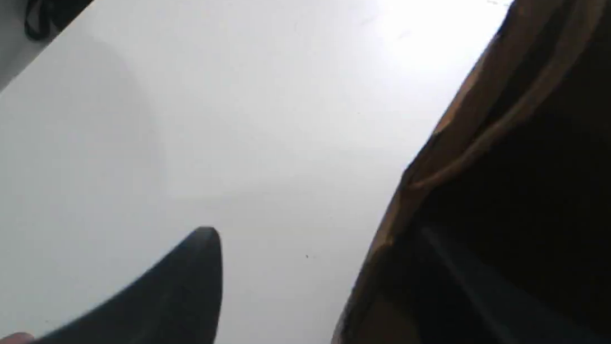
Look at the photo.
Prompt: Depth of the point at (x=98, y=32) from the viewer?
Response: approximately 475 mm

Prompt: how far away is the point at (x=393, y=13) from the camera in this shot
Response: approximately 478 mm

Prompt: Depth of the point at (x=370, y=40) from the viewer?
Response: approximately 467 mm

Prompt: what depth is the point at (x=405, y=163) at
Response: approximately 419 mm

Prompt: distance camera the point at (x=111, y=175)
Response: approximately 421 mm

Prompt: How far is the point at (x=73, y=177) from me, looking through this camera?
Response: approximately 421 mm

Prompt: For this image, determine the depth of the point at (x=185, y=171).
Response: approximately 421 mm

